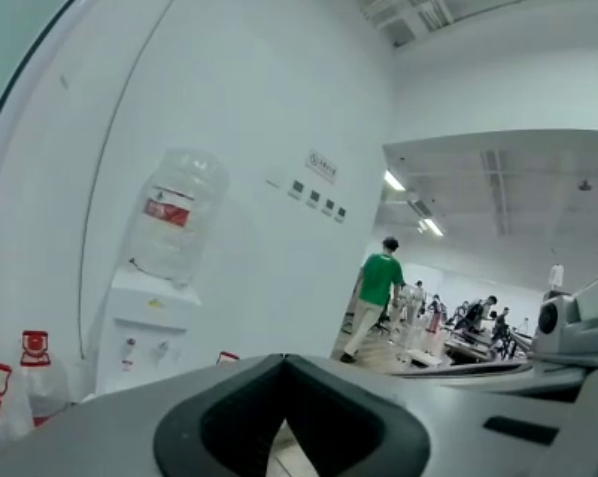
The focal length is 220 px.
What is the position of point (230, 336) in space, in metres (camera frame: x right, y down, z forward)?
(-0.341, 0.492, 1.039)

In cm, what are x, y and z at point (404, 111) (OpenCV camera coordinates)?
(86.8, -103.8, 163.1)

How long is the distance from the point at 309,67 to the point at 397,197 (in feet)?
11.936

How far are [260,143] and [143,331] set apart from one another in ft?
3.074

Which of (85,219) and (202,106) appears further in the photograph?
(202,106)

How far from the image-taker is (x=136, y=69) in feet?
2.106

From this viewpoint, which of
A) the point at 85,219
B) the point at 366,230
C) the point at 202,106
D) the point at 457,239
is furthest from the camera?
the point at 457,239

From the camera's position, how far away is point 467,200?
410.3cm

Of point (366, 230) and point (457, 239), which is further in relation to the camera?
point (457, 239)

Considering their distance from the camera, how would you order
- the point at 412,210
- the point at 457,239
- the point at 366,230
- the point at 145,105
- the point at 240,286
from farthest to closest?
the point at 457,239 → the point at 412,210 → the point at 366,230 → the point at 240,286 → the point at 145,105

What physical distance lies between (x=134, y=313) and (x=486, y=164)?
4257mm

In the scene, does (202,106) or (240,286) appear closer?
(202,106)

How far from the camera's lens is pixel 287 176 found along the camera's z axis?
3.808 ft

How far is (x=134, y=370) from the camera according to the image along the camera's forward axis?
0.571 metres

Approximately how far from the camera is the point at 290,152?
115.9 centimetres

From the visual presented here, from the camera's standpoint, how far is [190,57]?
0.766 meters

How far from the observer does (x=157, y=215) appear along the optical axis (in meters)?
0.615

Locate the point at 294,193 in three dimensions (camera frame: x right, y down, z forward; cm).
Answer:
(-2.3, -24.6, 120.2)

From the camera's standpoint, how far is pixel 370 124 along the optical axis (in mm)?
1578

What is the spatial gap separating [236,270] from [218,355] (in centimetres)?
45.0

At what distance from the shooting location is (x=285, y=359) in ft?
0.334

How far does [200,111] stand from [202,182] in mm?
421

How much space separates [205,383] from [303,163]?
4.077ft
